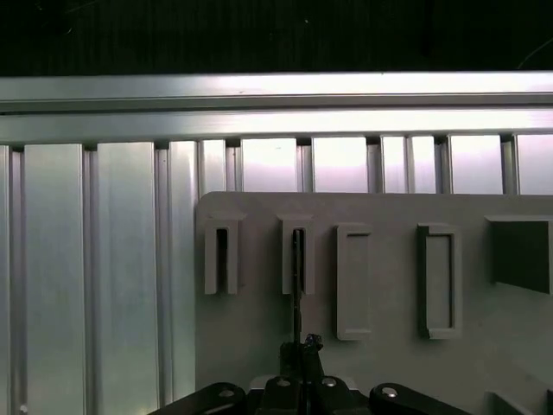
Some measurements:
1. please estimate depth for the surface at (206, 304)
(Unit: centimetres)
18.3
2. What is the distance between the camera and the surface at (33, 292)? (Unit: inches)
7.2
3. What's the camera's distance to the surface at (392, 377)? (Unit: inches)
7.2
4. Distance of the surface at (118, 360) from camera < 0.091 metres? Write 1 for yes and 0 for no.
0
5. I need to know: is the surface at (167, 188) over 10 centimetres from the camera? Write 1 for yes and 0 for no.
1
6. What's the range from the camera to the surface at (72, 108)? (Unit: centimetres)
18.8
